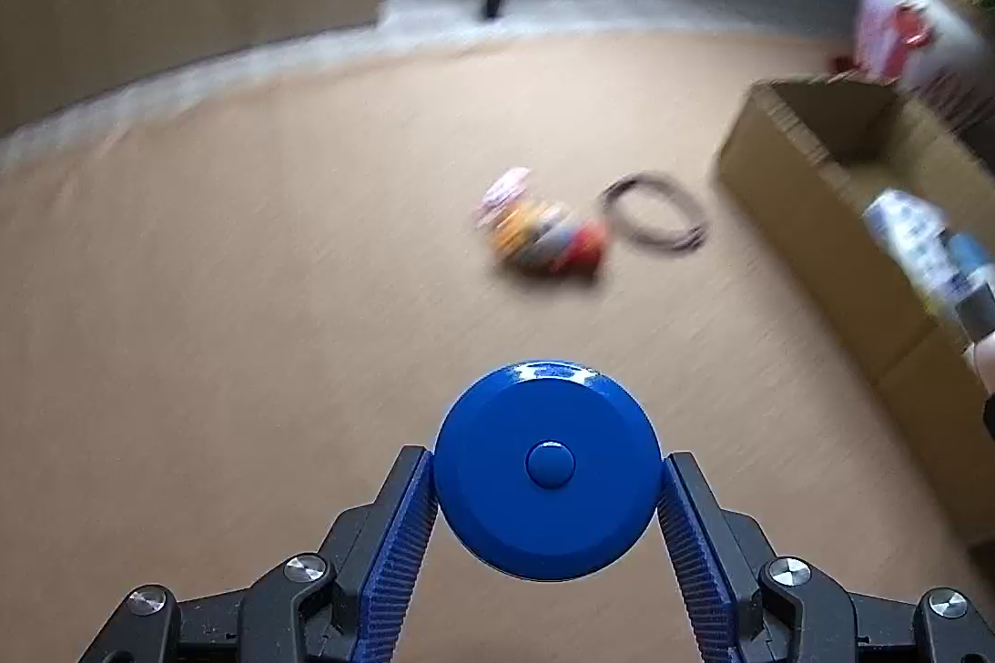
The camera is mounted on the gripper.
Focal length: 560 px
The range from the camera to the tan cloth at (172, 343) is 192 millimetres.
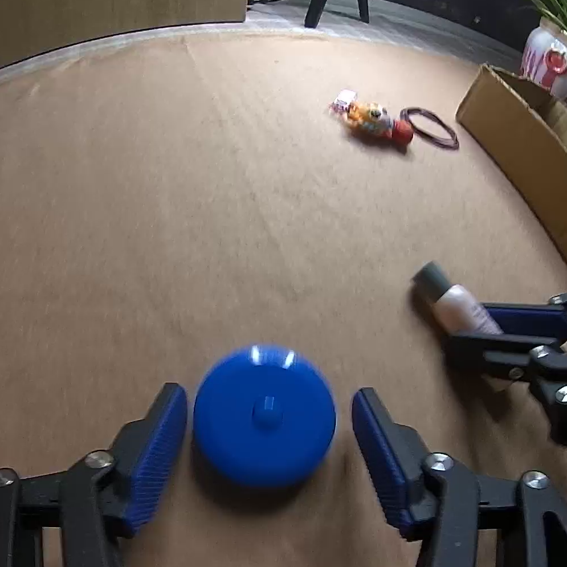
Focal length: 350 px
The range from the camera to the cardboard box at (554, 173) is 189 millimetres.
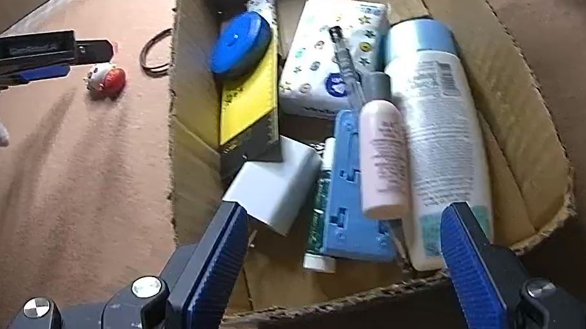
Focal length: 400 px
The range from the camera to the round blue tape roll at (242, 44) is 248 millimetres.
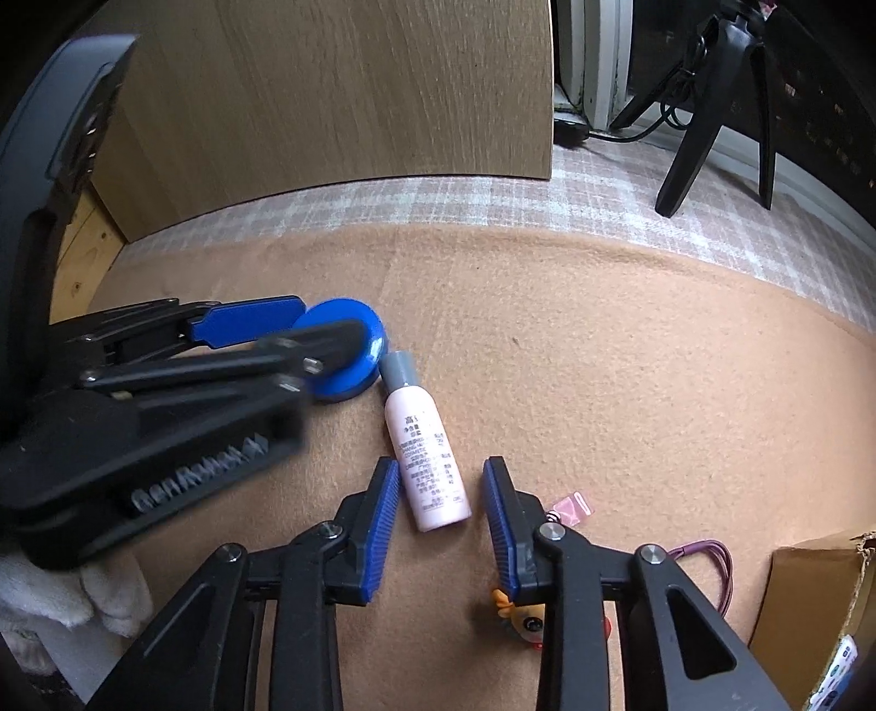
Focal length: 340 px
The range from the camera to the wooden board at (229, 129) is 175 millimetres.
